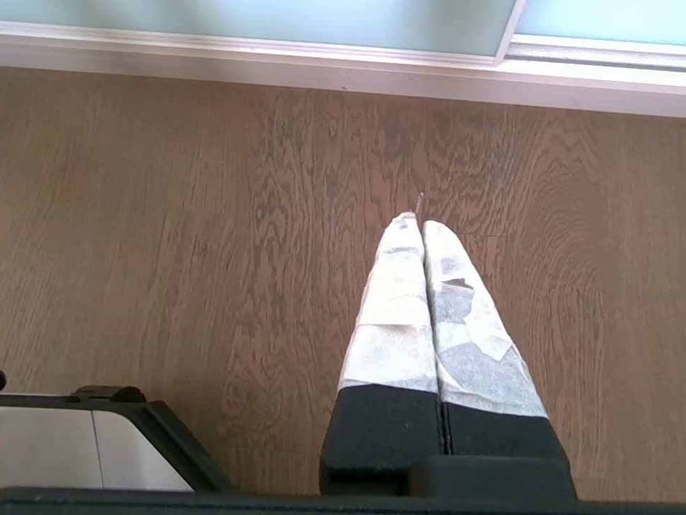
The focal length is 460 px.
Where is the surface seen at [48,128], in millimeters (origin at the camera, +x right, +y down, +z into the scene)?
(-460, -202, 751)

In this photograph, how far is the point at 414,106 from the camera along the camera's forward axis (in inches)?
28.40

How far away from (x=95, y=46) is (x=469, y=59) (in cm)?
55.6

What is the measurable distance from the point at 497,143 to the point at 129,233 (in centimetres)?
57.2

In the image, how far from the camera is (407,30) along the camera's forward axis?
61.1 centimetres

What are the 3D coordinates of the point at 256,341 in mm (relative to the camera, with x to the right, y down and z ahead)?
(-122, 119, 660)

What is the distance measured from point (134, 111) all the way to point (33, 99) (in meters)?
0.166

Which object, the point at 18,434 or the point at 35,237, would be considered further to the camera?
the point at 35,237

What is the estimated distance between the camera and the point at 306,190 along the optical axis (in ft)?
2.312

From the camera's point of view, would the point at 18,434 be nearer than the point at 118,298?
Yes

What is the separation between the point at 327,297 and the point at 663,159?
558 mm

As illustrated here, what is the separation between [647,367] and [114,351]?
0.759 m

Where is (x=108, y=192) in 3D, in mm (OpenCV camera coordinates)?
(-354, -99, 722)

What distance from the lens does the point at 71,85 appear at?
0.766 meters

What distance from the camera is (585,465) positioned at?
607 mm

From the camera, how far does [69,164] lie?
0.735 m

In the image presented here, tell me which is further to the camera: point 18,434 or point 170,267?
point 170,267

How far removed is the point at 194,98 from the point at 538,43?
52.5 cm

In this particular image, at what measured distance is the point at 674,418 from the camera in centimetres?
61.5

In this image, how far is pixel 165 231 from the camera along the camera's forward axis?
0.703 meters

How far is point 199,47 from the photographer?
68.9 centimetres
